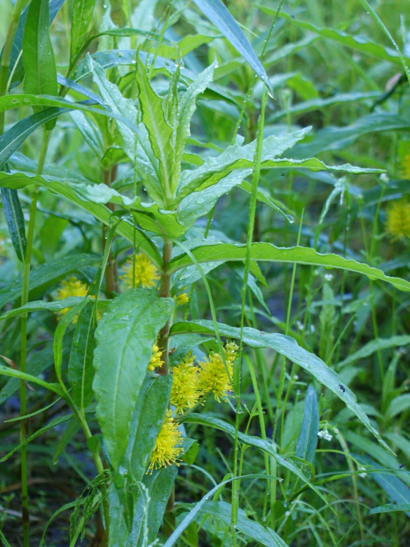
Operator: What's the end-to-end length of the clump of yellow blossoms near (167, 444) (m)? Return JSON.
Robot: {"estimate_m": 0.024}
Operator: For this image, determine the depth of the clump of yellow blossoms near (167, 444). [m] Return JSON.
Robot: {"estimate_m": 0.287}
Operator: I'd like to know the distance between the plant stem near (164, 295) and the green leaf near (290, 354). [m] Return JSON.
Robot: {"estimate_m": 0.053}
